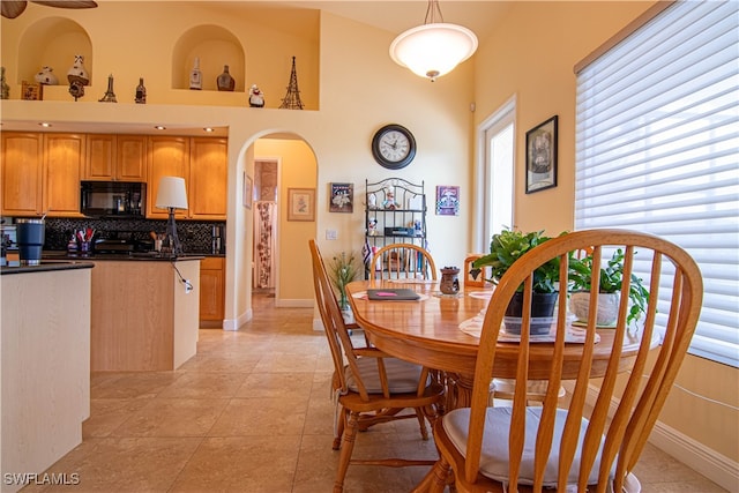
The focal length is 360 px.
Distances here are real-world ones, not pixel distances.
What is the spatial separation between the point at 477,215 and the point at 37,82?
5.49m

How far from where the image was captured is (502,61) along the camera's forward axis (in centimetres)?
351

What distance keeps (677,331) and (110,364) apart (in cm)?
326

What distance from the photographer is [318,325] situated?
4.01 m

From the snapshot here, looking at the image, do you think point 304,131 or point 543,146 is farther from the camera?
point 304,131

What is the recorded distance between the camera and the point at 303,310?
17.7 ft

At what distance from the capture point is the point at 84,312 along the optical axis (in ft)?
5.68

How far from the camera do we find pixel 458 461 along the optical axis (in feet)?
2.83

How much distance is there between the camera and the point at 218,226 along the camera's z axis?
14.9 feet

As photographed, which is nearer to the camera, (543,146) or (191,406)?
(191,406)

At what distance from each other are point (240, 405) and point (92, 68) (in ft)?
14.7

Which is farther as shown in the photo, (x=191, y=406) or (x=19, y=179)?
(x=19, y=179)

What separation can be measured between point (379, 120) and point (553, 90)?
6.31 ft

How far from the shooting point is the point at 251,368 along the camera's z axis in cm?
278

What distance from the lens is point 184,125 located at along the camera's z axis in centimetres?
390

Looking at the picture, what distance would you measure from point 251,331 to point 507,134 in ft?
11.3

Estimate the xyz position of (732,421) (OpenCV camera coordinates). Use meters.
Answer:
(1.47, 0.71, 1.46)

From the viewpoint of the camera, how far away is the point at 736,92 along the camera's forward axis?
1.48 metres

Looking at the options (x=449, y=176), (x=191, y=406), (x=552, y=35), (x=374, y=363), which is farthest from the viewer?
(x=449, y=176)

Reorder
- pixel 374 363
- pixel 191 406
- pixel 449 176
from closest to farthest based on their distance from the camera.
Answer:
pixel 374 363 → pixel 191 406 → pixel 449 176

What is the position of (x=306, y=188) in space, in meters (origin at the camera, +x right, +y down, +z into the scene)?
(-1.00, -0.92, 5.72)

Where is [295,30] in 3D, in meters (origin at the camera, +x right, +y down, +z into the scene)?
(-0.93, -2.69, 4.48)

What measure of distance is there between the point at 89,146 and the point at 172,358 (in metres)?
3.13
